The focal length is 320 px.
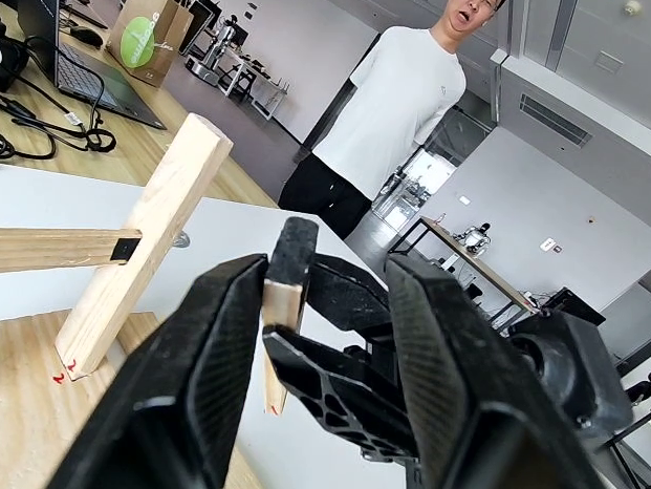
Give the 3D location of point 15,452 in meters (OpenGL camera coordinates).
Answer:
(-0.193, -0.130, -0.190)

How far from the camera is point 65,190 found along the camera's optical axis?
0.443 meters

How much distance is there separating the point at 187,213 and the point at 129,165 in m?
0.494

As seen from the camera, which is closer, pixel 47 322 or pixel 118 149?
pixel 47 322

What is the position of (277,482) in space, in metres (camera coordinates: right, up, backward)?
(-0.048, -0.236, -0.310)

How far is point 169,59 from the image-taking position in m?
1.083

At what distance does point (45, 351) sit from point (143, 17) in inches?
44.80

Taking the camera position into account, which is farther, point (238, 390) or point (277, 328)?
point (277, 328)

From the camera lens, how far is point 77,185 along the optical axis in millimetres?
467

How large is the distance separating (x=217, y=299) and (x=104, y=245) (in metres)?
0.188

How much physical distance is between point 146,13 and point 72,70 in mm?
370

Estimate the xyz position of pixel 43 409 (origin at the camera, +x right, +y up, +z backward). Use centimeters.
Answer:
(-19.5, -11.5, -21.6)

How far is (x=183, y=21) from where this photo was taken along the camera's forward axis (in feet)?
3.399

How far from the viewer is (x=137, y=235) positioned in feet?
0.736

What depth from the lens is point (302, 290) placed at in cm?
10.1

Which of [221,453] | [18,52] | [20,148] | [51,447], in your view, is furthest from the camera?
[18,52]

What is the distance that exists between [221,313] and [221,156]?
7.31 inches

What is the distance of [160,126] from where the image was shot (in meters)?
0.869

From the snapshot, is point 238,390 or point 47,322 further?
point 47,322

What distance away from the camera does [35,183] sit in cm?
41.8

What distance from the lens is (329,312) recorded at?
0.133 metres

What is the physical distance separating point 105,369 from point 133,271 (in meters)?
0.103

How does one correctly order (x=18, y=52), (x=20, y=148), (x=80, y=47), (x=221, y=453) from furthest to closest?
1. (x=80, y=47)
2. (x=18, y=52)
3. (x=20, y=148)
4. (x=221, y=453)
